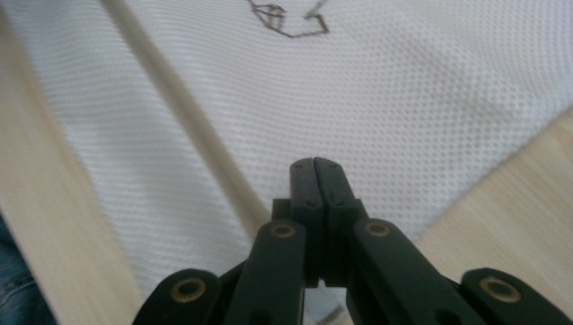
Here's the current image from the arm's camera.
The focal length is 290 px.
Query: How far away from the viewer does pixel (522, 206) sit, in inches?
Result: Maybe 5.6 inches.
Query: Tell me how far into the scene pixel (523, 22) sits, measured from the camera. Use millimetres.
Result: I'd estimate 166 millimetres.
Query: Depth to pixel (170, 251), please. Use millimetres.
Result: The depth is 131 millimetres.
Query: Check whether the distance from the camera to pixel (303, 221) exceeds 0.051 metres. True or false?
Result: true
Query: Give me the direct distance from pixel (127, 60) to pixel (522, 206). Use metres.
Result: The distance is about 0.227 metres.
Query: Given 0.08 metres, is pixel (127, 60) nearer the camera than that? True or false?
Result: false
